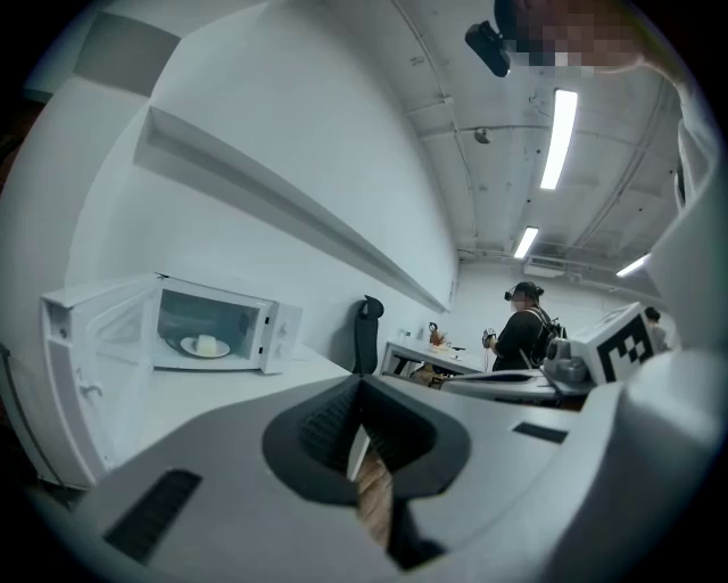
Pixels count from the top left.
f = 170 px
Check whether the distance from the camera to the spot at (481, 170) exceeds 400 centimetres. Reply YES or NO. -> NO
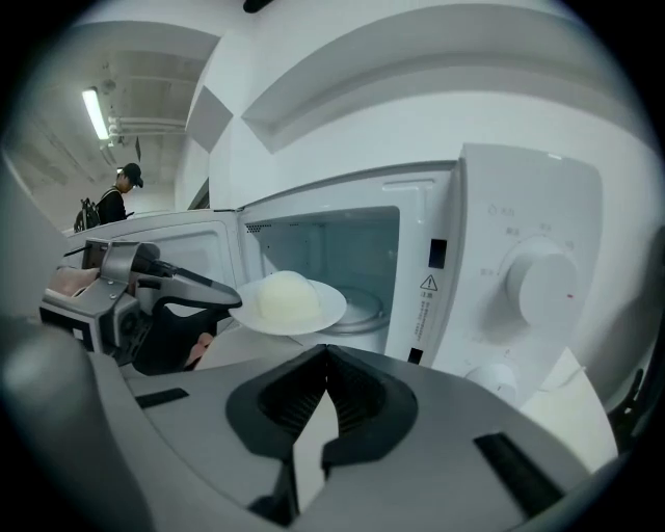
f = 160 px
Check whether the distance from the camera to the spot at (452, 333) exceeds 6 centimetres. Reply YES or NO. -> YES
